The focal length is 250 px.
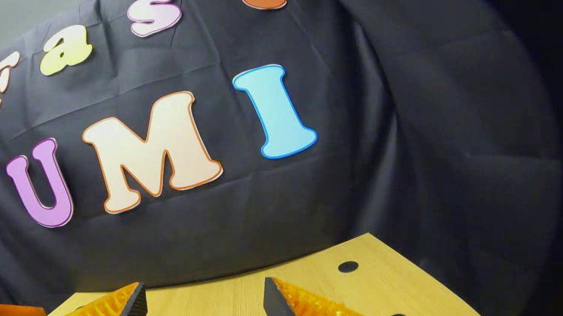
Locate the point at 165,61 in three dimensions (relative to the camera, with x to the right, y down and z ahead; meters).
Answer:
(-0.338, -0.363, 0.647)

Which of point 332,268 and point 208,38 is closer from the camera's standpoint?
point 332,268

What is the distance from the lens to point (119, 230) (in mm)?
555

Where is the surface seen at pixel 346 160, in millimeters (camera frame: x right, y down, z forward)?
(205, 4, 740)

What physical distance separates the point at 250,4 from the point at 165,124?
1.992 ft

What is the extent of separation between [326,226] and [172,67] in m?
0.738

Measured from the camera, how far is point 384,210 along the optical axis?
2.581 feet

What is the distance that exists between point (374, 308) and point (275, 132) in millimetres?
575

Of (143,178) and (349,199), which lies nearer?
(143,178)

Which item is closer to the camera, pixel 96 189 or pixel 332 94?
pixel 96 189

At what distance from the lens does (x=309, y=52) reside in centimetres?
74.5

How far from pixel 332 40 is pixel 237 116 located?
1.593 ft

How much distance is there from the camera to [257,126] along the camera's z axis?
683mm

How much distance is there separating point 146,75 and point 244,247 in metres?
0.675

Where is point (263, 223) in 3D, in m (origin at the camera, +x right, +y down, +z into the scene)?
(-0.047, 0.211, 0.666)

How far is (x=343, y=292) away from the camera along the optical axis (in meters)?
0.493

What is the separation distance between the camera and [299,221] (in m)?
0.696

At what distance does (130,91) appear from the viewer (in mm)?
608

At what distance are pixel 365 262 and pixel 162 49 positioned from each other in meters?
0.958

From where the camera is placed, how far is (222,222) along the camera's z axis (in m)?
0.637

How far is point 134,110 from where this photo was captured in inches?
23.84
